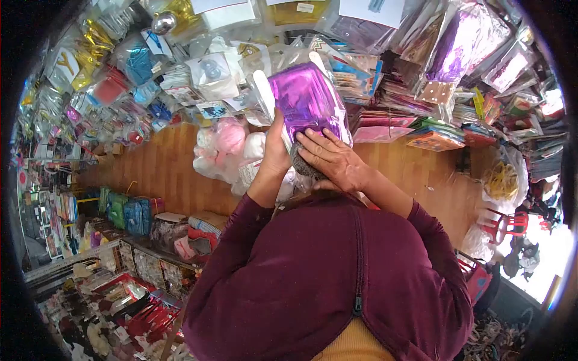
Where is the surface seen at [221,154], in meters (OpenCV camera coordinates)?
(-0.488, -0.198, 1.206)

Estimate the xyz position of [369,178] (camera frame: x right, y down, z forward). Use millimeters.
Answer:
(152, -10, 341)

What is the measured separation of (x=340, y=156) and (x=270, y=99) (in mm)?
163

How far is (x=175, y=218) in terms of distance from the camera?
1.36 meters

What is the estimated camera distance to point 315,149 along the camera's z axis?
32.9cm

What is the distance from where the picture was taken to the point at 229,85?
19.69 inches

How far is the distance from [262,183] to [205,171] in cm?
98.9

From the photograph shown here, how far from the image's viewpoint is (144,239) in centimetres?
117.9

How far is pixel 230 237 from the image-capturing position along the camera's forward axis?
342 millimetres

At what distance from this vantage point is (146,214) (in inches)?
47.05

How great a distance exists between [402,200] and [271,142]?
0.28 meters

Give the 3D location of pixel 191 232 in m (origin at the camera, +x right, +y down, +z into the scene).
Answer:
(-0.668, 0.326, 1.068)

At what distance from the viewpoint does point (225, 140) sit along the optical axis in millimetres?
1116

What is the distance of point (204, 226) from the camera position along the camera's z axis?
1.07m

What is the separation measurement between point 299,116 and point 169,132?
64.89 inches

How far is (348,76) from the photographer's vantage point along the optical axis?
436mm

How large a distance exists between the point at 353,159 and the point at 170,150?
5.532 feet

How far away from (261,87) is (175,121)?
1.33 m
